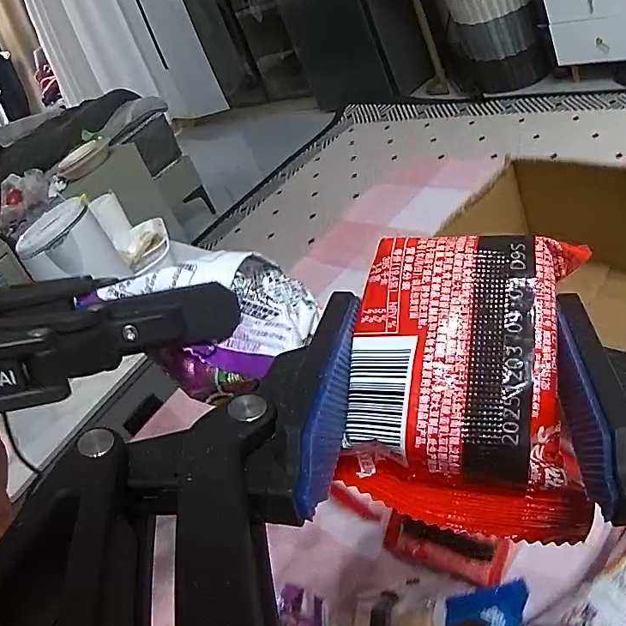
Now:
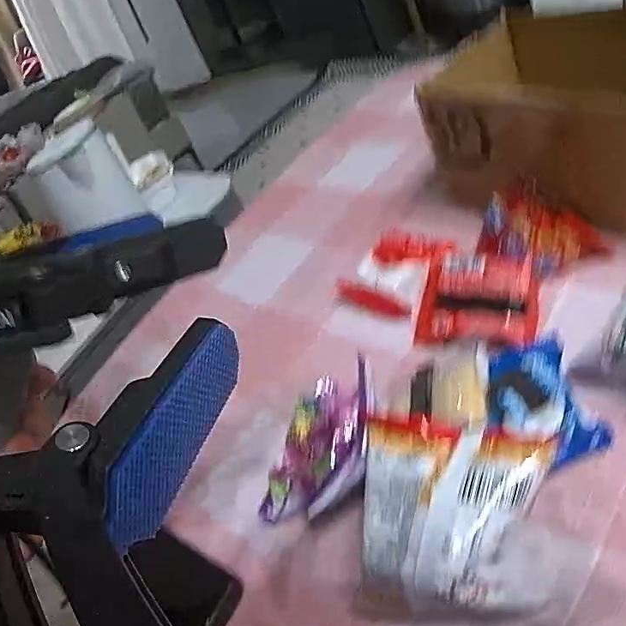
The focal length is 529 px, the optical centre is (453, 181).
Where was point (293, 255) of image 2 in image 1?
hidden
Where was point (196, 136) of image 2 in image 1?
[209, 174]
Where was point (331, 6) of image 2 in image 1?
[349, 46]
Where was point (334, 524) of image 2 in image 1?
out of view
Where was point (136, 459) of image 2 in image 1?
on the gripper
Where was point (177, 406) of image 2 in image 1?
on the gripper
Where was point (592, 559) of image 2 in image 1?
out of view
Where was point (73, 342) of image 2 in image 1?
[65, 423]
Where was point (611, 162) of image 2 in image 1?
hidden
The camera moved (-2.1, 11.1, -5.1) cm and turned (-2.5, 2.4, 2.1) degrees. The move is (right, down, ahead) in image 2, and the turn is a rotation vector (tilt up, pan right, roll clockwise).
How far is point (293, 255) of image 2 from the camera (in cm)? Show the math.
In image 1: hidden, so can't triangulate
Depth by eye ≈ 43.8 cm
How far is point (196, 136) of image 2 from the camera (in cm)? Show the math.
In image 1: (209, 174)
Lens distortion: too large to triangulate
Depth by eye ≈ 230.3 cm
